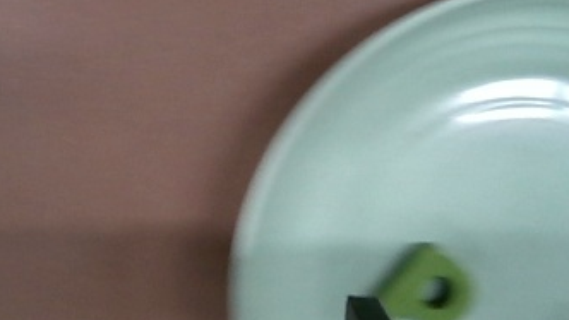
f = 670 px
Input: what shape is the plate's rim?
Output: Round, a curved arc
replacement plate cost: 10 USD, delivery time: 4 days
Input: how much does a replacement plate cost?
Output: 10 USD
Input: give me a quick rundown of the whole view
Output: A pale green plate fills the right side of the frame, sitting on a reddish-brown surface. A green piece with a dark hole in it is near the bottom edge, next to a small dark tip that is probably part of the gripper. The image is blurry and there's a bright reflection on the plate.
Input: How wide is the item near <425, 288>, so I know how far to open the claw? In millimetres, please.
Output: 26 mm
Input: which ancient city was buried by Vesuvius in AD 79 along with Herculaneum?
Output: Pompeii
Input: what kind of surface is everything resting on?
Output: It's a plain reddish-brown surface, likely a tabletop.
